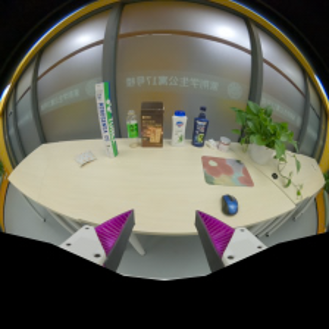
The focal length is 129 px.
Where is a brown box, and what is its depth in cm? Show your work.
Pixel: (152, 124)
Endpoints: (141, 124), (162, 124)
Size in the image = 162 - 141 = 21 px
Physical size ≈ 10.6 cm
Distance from the camera = focal length × physical size / size in the image = 129 × 10.6 / 21 = 65.1 cm
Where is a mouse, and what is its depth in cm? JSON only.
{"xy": [229, 204], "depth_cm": 37.9}
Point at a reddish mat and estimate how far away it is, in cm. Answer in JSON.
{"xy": [226, 171], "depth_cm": 57.3}
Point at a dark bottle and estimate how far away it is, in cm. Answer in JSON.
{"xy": [200, 127], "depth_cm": 66.3}
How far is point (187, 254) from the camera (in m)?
0.883
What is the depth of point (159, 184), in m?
0.503
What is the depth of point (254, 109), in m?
0.508
